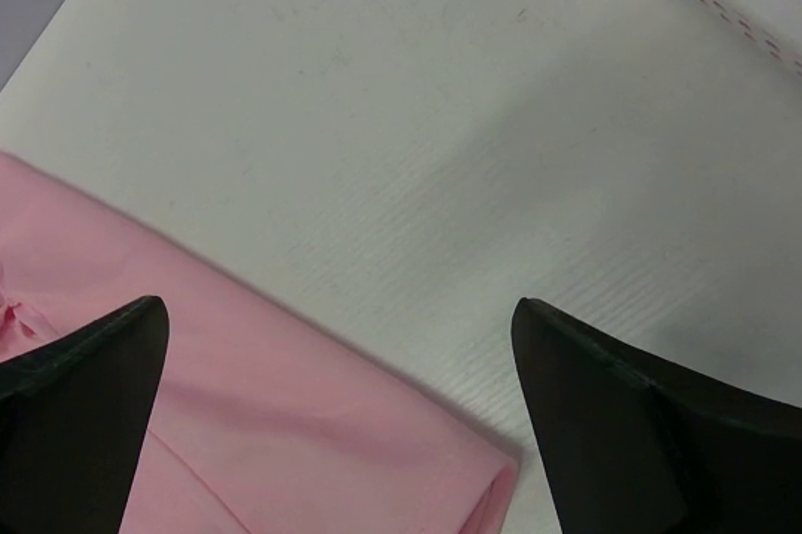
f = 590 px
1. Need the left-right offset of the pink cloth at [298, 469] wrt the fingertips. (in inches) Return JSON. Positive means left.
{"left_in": 0.7}
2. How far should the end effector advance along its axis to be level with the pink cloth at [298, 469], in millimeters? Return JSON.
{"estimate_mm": 17}
